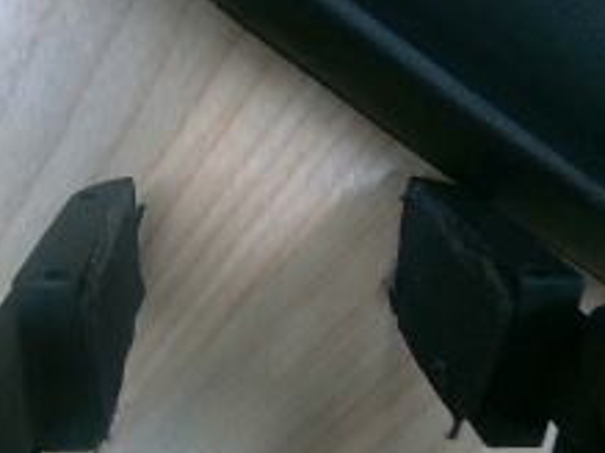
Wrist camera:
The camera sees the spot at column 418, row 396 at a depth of 4.5 inches.
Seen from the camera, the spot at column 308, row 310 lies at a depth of 4.3 inches.
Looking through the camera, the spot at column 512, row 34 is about 4.0 inches away.
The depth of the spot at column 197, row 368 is 4.3 inches.
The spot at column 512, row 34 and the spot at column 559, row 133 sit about 0.8 inches from each other.
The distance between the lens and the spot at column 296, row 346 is 4.3 inches.
